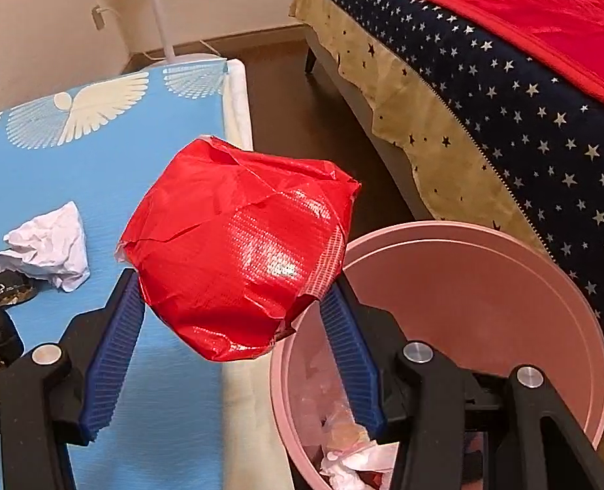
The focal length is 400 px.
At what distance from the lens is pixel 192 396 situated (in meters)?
0.216

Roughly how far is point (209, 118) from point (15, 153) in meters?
0.299

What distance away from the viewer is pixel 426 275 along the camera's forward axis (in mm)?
348

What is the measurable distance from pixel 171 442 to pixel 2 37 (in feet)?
2.731

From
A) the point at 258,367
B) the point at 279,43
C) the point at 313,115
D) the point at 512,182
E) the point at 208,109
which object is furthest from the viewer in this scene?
the point at 279,43

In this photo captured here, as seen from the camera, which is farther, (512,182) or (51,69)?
(51,69)

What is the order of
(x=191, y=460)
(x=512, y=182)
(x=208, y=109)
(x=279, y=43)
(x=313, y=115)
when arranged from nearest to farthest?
(x=191, y=460), (x=512, y=182), (x=208, y=109), (x=313, y=115), (x=279, y=43)

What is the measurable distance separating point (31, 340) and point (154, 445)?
14.2 cm

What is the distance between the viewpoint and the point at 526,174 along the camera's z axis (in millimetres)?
312

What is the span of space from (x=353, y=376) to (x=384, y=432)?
2.0 cm

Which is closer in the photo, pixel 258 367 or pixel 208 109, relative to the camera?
pixel 258 367

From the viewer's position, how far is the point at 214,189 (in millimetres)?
126

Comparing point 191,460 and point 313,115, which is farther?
point 313,115

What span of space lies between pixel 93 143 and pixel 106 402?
1.537ft

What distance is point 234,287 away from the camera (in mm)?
111

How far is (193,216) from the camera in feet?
0.400

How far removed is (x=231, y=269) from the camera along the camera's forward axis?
0.113m

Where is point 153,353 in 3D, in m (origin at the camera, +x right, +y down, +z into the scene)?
(-0.093, 0.074, 0.243)

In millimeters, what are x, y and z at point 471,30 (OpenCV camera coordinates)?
(186, -209, 348)

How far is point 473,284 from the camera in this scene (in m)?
0.341

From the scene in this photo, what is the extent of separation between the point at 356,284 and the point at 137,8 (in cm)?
152.6

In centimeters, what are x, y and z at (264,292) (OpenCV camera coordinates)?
(-1.0, 1.3, 11.0)

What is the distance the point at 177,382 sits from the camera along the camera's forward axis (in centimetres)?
22.5
